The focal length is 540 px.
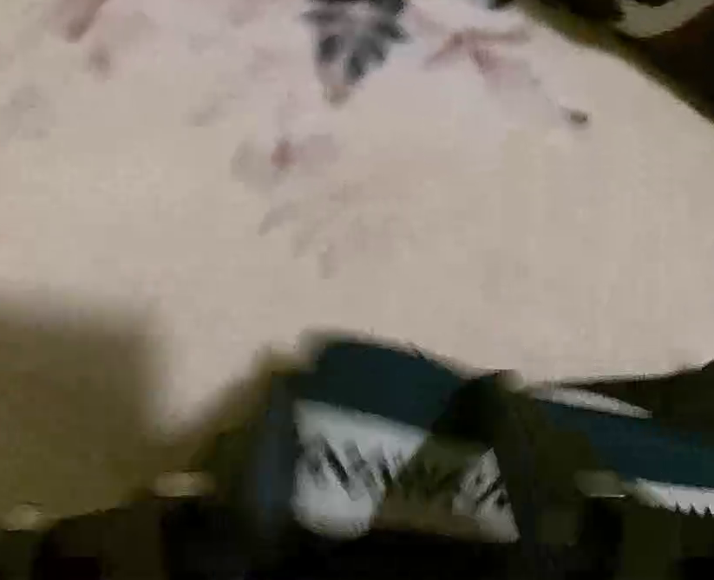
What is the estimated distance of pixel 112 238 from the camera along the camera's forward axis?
145 millimetres

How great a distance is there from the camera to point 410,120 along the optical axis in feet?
0.567

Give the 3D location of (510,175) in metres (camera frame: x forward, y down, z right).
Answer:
(0.176, -0.039, 0.053)

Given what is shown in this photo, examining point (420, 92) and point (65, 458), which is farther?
point (420, 92)

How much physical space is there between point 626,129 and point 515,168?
0.061 m

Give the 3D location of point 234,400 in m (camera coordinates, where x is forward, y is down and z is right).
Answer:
(0.144, 0.031, -0.034)

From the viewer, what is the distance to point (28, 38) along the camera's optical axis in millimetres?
149

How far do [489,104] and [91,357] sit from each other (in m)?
0.156

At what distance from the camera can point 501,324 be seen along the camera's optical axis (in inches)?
6.49

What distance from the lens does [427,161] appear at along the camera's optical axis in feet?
0.560

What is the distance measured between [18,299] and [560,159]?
0.614ft

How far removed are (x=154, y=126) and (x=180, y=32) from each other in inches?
1.48

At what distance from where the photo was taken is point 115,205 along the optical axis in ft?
0.481

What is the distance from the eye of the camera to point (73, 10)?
154mm

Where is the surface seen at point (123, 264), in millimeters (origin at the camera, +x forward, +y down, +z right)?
(144, -6, -67)

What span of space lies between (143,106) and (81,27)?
0.045 metres

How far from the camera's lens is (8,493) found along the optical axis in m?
0.122

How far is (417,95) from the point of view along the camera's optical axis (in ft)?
0.576

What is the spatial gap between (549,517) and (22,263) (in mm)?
148

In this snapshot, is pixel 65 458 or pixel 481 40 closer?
pixel 65 458
